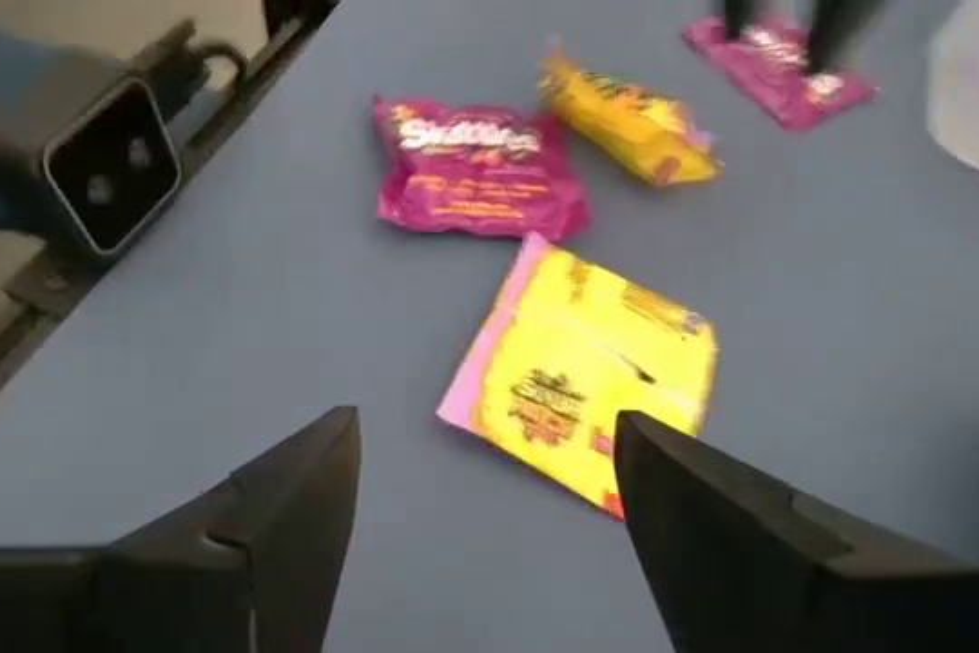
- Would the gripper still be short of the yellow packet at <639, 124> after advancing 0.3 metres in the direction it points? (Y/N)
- N
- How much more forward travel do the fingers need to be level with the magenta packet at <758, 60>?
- Still 23.2 centimetres.
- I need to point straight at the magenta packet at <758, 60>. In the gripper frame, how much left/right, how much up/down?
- Move the gripper 15.2 centimetres to the right and 7.9 centimetres up.
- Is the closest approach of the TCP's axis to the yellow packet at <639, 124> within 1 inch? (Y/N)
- N
